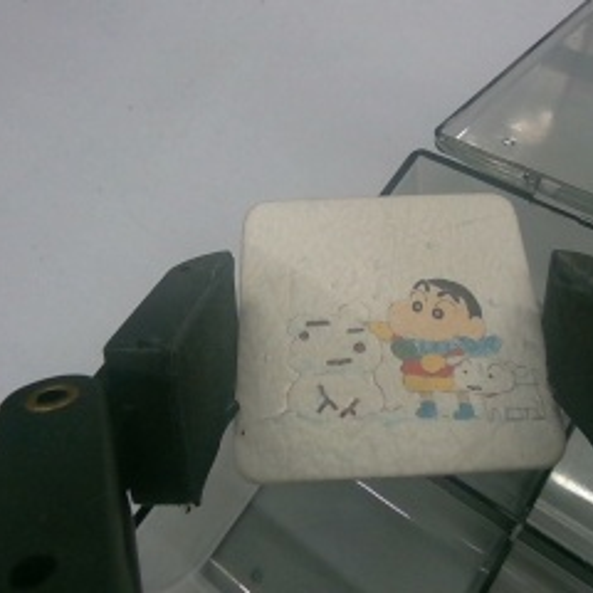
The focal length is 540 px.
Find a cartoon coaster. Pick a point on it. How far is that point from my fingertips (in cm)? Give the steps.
Where the fingertips would meet: at (394, 327), depth: about 11.2 cm
Cartoon coaster: at (391, 364), depth: about 8.7 cm
Ahead = object depth - fingertip depth = 8.7 - 11.2 = -2.5 cm
Right of the fingertips: about -0.3 cm
Down from the fingertips: about 0.4 cm
Straight-line distance = sqrt(ahead^2 + right^2 + down^2) = sqrt((-2.5)^2 + (-0.3)^2 + 0.4^2) = 2.5 cm
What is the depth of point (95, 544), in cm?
4.8
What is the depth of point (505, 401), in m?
0.085
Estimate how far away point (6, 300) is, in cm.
18.8
